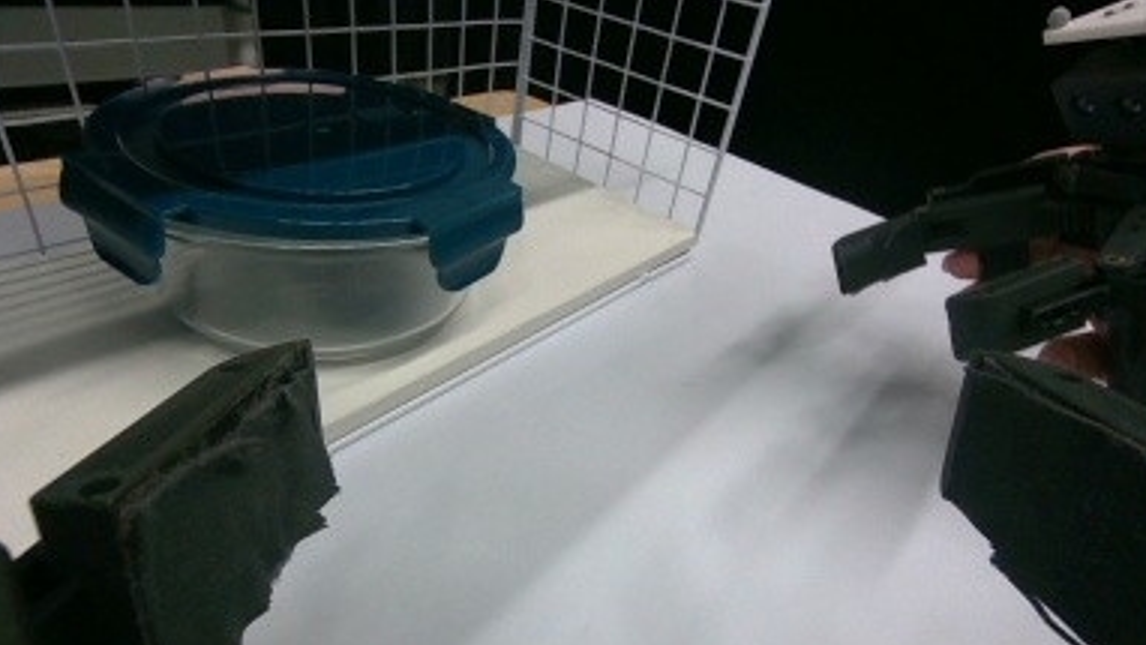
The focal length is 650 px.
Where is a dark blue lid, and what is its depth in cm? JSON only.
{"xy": [289, 160], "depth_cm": 26.1}
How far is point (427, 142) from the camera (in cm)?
27.4
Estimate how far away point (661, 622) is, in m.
0.200
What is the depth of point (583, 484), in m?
0.239
